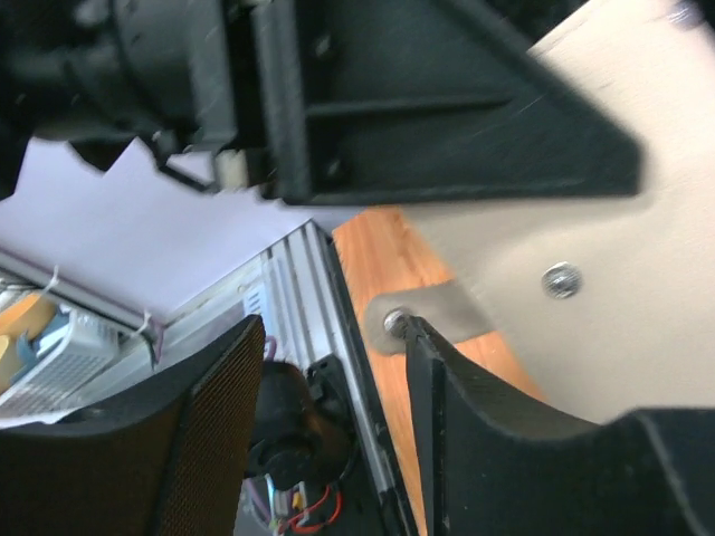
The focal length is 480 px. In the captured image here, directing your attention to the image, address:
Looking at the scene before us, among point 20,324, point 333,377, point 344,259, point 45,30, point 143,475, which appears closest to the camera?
point 143,475

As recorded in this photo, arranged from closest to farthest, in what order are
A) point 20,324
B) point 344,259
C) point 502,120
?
point 502,120
point 344,259
point 20,324

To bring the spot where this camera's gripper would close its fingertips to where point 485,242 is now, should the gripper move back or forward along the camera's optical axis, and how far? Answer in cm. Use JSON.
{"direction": "back", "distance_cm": 2.0}

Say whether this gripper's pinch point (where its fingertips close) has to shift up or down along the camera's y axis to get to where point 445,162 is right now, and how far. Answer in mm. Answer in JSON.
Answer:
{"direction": "up", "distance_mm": 45}

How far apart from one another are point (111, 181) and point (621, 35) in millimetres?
548

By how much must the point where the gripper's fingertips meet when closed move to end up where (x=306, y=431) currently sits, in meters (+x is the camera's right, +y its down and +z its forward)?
(-0.032, 0.105, 0.215)

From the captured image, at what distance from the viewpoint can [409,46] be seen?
11.3cm

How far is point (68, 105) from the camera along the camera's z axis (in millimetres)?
151

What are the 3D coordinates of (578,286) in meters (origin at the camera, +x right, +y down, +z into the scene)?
(0.056, 0.005, 0.123)

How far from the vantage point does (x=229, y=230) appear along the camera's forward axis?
2.081ft

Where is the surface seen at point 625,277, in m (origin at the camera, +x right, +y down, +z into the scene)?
(0.066, 0.002, 0.118)

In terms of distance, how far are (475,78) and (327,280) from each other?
48.4 centimetres

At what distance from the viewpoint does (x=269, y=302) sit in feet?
2.035

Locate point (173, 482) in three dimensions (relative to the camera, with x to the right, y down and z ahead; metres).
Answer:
(-0.030, 0.035, 0.077)

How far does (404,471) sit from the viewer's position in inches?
16.72

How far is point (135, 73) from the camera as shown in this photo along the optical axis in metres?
0.134

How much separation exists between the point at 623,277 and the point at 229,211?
0.549 m

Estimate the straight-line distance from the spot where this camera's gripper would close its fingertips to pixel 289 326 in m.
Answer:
0.442

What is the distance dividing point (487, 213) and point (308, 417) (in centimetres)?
28.9

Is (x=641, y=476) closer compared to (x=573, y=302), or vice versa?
(x=641, y=476)

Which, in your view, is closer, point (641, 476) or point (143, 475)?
point (641, 476)

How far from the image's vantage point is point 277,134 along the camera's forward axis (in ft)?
0.377

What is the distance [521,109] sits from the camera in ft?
0.362

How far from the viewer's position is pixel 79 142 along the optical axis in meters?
0.178

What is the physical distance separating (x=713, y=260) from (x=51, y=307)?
2.949 ft

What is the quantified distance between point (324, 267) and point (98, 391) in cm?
40.9

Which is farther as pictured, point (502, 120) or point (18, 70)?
point (18, 70)
